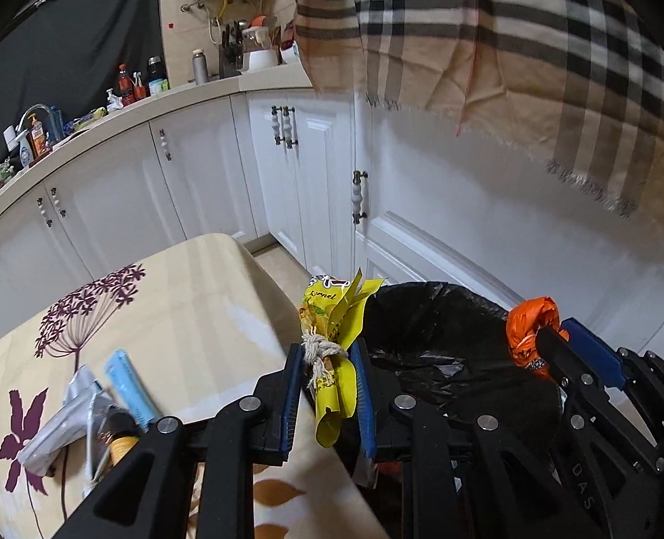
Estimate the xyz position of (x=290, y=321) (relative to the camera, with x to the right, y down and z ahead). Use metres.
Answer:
(-0.053, 0.067, 0.348)

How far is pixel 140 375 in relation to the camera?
0.470 feet

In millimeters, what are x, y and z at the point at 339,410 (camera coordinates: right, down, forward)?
(3, 51, 90)

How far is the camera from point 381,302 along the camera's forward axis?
0.977ft

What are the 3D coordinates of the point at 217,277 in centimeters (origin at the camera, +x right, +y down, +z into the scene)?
(-9.4, 0.6, 21.2)

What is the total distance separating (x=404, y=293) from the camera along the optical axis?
0.30 m

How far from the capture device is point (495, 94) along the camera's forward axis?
192 mm

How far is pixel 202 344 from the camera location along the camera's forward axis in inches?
6.41

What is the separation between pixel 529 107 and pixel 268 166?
85.1 centimetres

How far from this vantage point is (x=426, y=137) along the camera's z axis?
35.5cm

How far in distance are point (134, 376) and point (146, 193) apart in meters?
0.89

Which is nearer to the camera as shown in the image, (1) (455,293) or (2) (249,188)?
(1) (455,293)

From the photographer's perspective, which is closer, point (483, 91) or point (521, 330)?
point (521, 330)

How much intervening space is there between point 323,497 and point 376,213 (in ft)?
1.65

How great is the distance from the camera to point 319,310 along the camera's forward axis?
0.414ft

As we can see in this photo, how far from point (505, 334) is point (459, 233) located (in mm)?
179

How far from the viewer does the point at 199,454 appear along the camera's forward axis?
2.33 inches

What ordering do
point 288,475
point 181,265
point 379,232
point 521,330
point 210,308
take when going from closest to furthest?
point 288,475
point 521,330
point 210,308
point 181,265
point 379,232

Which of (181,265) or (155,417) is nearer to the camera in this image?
(155,417)

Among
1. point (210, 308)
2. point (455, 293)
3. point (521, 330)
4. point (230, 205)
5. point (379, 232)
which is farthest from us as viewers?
point (230, 205)

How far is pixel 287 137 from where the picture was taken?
0.65 meters

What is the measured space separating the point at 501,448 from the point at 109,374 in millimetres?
222

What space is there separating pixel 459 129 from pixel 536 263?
19.8 centimetres
